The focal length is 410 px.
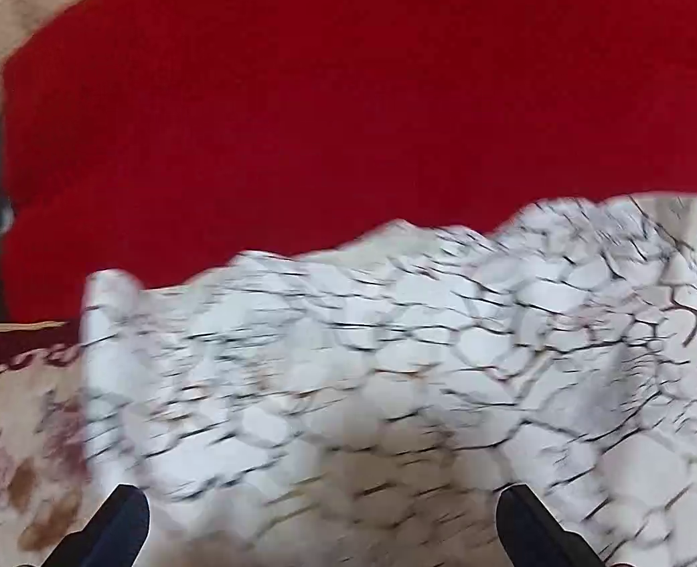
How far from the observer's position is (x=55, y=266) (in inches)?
20.21

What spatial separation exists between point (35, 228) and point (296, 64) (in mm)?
475

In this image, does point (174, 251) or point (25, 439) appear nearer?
point (25, 439)

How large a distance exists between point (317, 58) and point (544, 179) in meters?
0.289

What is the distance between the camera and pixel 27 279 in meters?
0.527

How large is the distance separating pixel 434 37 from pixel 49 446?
1.955 feet

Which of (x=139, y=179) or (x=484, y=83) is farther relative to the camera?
(x=139, y=179)

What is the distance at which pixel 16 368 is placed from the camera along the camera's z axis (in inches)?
16.22

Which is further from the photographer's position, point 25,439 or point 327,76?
point 327,76

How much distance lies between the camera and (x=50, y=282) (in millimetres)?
514

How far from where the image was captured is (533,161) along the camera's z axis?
397mm

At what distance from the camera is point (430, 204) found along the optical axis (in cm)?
41.9

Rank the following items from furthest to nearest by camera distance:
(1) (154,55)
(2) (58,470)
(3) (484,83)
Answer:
1. (1) (154,55)
2. (3) (484,83)
3. (2) (58,470)

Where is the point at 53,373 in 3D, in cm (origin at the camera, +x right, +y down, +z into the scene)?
(-34.3, 8.9, 38.2)

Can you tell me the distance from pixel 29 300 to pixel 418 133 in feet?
2.043

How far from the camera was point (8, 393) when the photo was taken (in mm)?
374

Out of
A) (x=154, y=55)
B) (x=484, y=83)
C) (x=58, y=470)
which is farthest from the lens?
(x=154, y=55)

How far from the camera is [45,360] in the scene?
0.410m

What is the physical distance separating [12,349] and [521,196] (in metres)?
0.693

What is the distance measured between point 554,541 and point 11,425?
50.2cm

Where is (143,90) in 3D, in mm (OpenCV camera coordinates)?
(-276, -289, 488)

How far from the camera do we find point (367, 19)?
0.430m

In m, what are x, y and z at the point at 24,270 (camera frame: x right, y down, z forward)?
(-0.529, -0.052, 0.529)
